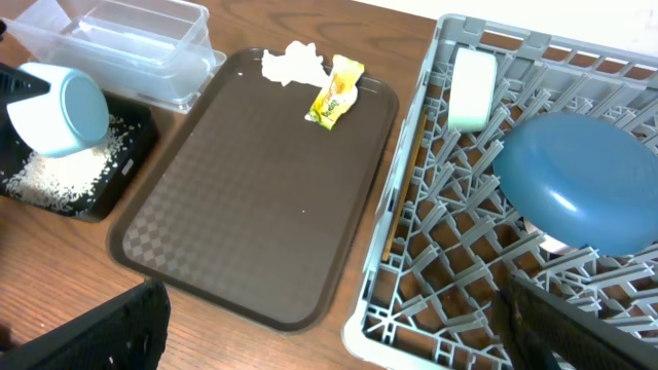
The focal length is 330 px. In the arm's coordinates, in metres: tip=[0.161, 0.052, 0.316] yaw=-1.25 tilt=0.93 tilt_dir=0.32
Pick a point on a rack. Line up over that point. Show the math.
Rack: pixel (463, 257)
Spot straight below the gripper: (327, 351)
Gap right in the picture: about 0.172 m
Gap up in the picture: about 0.108 m
Picture right, in the arm's axes = (cos(yaw), sin(yaw)) = (cos(-1.25), sin(-1.25)) = (0.315, -0.949)
Picture up, in the arm's axes = (-sin(yaw), cos(yaw)) = (0.949, 0.315)
Move = gap right * picture right + gap up * picture up = 0.172 * (0.315, -0.949) + 0.108 * (0.949, 0.315) = (0.157, -0.129) m
New position = tip + move = (0.161, 0.052) + (0.157, -0.129) = (0.318, -0.077) m
Distance to move = sqrt(0.157^2 + (-0.129)^2) = 0.203 m
Already lined up (within 0.02 m)? 0.203 >= 0.02, so no
